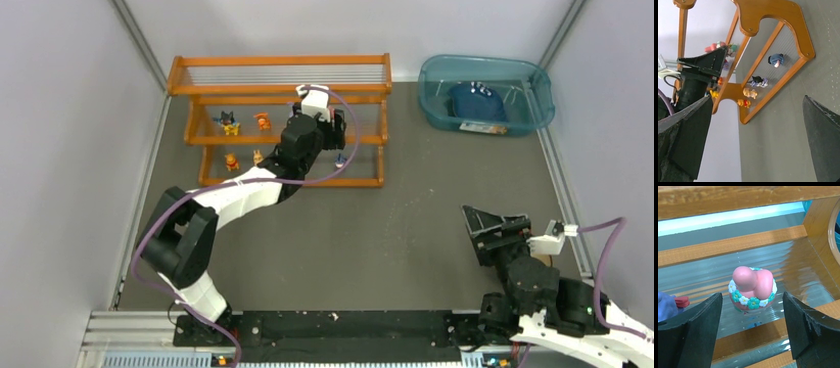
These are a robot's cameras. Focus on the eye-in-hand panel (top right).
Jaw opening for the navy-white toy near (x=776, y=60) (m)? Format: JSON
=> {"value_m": 0.046}
